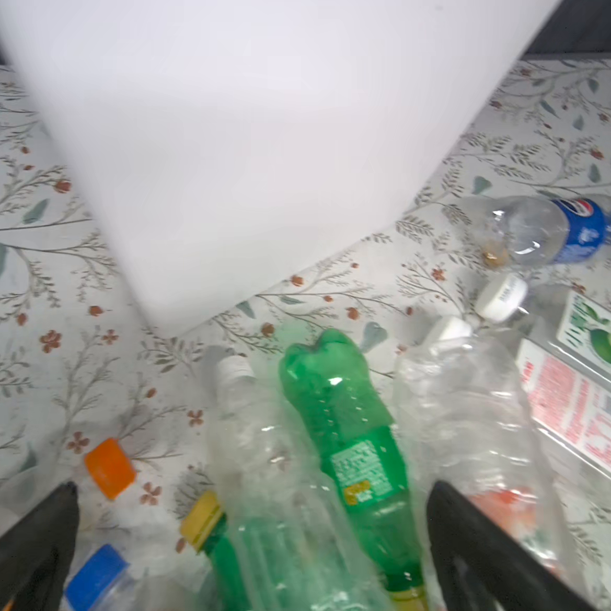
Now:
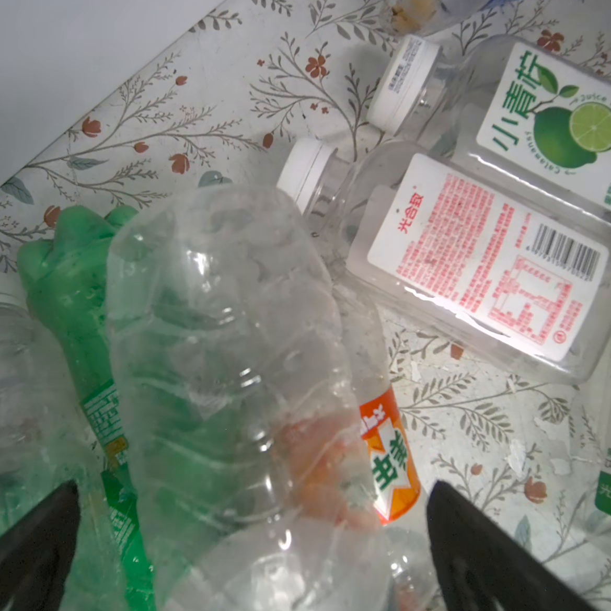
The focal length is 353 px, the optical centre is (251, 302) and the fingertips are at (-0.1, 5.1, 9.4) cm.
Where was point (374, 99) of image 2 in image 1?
[482, 301]
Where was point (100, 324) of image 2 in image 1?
[358, 401]
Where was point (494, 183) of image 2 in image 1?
[572, 365]
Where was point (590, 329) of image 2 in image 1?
out of view
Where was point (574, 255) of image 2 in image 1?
out of view
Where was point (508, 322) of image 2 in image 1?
[598, 455]
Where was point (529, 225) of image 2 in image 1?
[599, 394]
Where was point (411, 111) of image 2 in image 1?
[511, 313]
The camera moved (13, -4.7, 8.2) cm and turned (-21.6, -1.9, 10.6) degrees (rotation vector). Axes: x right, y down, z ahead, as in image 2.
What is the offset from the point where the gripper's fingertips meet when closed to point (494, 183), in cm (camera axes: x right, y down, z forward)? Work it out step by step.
In image 1: (572, 365)
Lens distortion: small
Without the rotation = (572, 365) rotated by (21.6, 1.9, -10.6) degrees = (601, 164)
Disparity in x = 601 − 494 = 107 px
Pixels from centre = 601 − 251 = 350 px
Depth = (focal length × move right − pixels from centre × move ahead) / disparity = (353 × 13 − 350 × 8.2) / 107 = (4589 − 2870) / 107 = 1719 / 107 = 16.1 cm
Right of the camera ≈ 11.1 cm
Down from the camera ≈ -5.1 cm
From the fingertips = (right, down, depth) − fingertips = (11.1, -5.1, 16.1) − (-0.1, 5.1, 9.4) = (11.2, -10.2, 6.7) cm
Between the fingers? no
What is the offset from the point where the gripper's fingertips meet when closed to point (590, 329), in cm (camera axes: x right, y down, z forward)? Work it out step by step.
In image 1: out of view, so can't triangulate
Estimated depth ≈ 14.9 cm
Right of the camera ≈ 14.4 cm
Down from the camera ≈ 1.0 cm
From the fingertips = (right, down, depth) − fingertips = (14.4, 1.0, 14.9) − (-0.1, 5.1, 9.4) = (14.5, -4.1, 5.5) cm
Between the fingers? no
